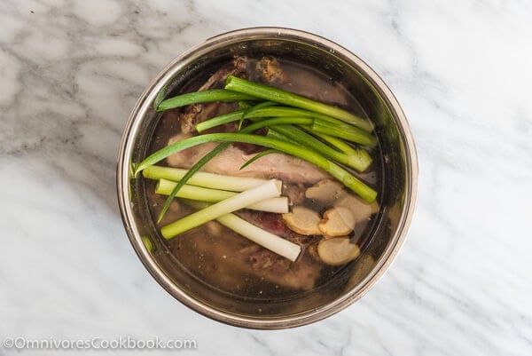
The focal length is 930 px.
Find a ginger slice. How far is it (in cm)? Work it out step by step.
Position in the image: (303, 221)
Edges: (283, 214), (320, 231)
Apparent size = sqrt((320 - 283)**2 + (231 - 214)**2) = 41 px
True size ~ 3.1 cm
Distance = focal length * true size / apparent size = 930 * 3.1 / 41 = 70.3 cm
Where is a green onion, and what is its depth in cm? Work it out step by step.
Position in the image: (269, 144)
Edges: (145, 158), (376, 192)
Apparent size = sqrt((376 - 145)**2 + (192 - 158)**2) = 233 px
True size ~ 17.4 cm
Distance = focal length * true size / apparent size = 930 * 17.4 / 233 = 69.5 cm
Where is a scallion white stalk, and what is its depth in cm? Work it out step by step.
Position in the image: (219, 195)
Edges: (155, 186), (286, 208)
Apparent size = sqrt((286 - 155)**2 + (208 - 186)**2) = 133 px
True size ~ 10.1 cm
Distance = focal length * true size / apparent size = 930 * 10.1 / 133 = 70.6 cm
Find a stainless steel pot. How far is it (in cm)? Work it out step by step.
Position in the image: (391, 195)
Edges: (176, 296), (367, 65)
Apparent size = sqrt((367 - 176)**2 + (296 - 65)**2) = 300 px
True size ~ 22.0 cm
Distance = focal length * true size / apparent size = 930 * 22.0 / 300 = 68.2 cm
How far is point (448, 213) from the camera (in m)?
0.74
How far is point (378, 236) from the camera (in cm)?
71.2
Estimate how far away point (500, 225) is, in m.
0.74
